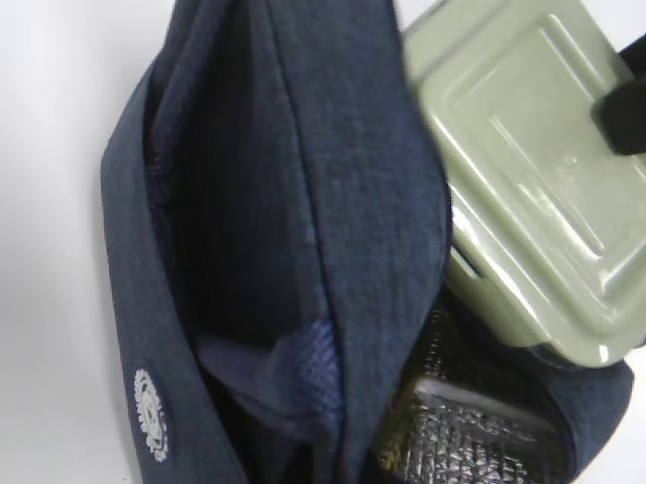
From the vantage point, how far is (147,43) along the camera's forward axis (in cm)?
33.1

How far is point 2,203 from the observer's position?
10.71 inches

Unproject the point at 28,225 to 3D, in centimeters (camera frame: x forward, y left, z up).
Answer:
(27.2, 15.9, 0.0)

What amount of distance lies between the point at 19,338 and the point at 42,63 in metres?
0.17

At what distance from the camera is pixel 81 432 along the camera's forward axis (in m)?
0.24

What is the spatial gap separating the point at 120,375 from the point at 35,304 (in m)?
0.06

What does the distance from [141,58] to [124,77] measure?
0.058ft

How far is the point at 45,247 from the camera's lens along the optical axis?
270 mm

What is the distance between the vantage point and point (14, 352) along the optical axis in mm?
248

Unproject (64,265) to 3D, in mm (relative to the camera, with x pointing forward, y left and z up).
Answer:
(269, 139, -22)

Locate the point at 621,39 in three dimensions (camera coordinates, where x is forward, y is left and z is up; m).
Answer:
(0.487, -0.290, 0.181)

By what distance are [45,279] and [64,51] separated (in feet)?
0.48

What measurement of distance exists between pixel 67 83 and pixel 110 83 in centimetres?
2.5

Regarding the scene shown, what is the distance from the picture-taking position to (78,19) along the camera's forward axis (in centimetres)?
32.5

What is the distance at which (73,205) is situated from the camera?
0.924 feet

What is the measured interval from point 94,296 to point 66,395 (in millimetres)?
50

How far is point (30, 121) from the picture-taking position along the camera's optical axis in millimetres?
293

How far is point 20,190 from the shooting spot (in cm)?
27.7
